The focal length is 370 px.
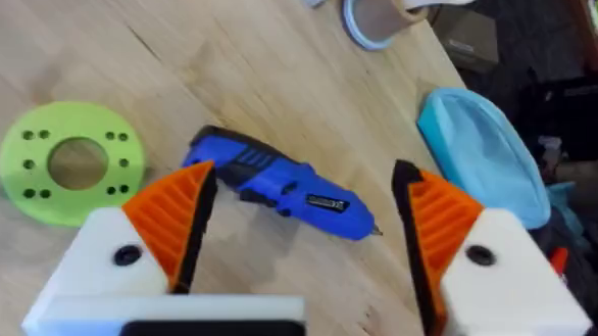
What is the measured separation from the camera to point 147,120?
303 millimetres

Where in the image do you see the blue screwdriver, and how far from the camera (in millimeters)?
(271, 186), 323 millimeters

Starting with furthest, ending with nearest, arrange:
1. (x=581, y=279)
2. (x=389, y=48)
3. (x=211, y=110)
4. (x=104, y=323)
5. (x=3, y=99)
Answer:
(x=581, y=279) → (x=389, y=48) → (x=211, y=110) → (x=3, y=99) → (x=104, y=323)

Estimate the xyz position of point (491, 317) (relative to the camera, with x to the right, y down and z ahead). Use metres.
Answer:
(0.049, 0.038, 0.097)

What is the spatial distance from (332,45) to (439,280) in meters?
0.340

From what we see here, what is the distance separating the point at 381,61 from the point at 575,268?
445 mm

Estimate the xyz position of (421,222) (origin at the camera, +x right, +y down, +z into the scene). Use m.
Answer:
(0.045, 0.020, 0.138)

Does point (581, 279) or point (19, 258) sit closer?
point (19, 258)

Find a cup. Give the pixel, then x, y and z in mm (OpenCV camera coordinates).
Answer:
(385,8), at (88, -163, 376)

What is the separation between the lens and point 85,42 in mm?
278

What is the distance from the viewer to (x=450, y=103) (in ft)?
1.480

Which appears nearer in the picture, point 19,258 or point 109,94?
point 19,258

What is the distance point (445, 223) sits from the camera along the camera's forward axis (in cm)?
13.5

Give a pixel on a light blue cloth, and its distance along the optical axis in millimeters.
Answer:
(482,153), 464 millimeters

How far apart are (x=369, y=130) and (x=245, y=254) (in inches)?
7.98

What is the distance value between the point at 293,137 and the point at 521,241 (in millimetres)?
276

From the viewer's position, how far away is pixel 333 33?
40.9 cm

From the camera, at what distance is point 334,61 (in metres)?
0.409

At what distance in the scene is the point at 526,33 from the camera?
2359mm

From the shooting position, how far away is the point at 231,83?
0.342 meters
